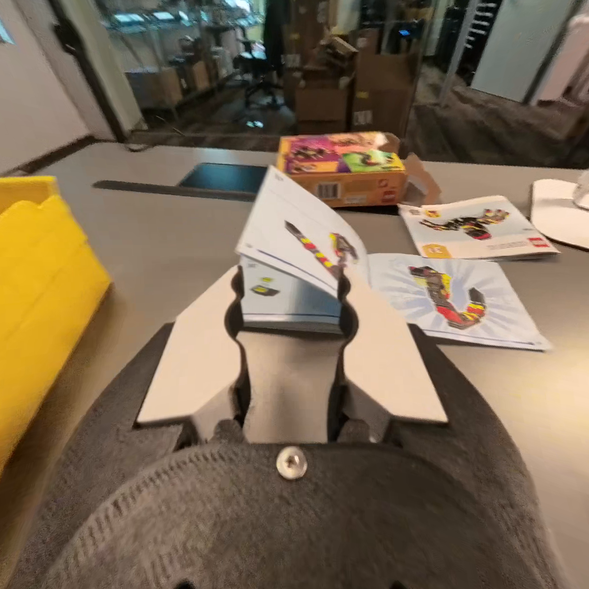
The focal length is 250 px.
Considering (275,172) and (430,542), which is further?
(275,172)

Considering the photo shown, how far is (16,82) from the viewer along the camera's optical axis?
6.609 feet

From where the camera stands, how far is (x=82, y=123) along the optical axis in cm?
250.8

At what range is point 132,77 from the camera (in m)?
2.651

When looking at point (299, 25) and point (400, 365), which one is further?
point (299, 25)

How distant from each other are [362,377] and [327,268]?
100mm

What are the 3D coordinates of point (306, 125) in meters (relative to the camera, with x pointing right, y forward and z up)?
(0.111, 2.391, 1.634)

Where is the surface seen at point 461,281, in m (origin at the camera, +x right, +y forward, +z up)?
(0.163, 0.241, 0.012)

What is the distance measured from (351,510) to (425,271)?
250mm

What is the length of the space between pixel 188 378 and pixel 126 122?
364.9 centimetres

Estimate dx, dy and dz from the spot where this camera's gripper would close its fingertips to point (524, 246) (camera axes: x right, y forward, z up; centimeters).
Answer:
(24.0, 10.6, 3.5)

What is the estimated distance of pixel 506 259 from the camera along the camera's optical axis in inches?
10.28

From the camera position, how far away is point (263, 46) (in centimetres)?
288.9

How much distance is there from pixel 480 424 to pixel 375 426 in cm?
2.5

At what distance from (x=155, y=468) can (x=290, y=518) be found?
29 millimetres

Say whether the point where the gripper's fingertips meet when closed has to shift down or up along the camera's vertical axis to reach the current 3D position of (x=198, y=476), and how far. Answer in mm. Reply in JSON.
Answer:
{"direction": "down", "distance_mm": 50}

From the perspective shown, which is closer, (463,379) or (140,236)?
(463,379)

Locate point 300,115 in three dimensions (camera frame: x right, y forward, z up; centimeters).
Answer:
(5.4, 233.5, 169.1)

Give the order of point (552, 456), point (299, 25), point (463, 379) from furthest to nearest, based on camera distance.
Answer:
point (299, 25), point (552, 456), point (463, 379)

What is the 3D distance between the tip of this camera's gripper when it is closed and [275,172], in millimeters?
89

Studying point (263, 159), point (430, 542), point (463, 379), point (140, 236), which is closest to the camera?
point (430, 542)

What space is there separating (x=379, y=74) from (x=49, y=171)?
98.95 inches

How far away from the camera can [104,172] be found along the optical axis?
1.404 ft

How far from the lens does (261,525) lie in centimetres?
4.2

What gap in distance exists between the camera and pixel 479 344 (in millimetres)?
198

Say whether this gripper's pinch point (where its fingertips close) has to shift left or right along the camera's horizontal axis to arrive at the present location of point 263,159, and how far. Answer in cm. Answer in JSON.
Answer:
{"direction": "left", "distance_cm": 5.6}

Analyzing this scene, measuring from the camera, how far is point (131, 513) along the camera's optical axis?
0.043 meters
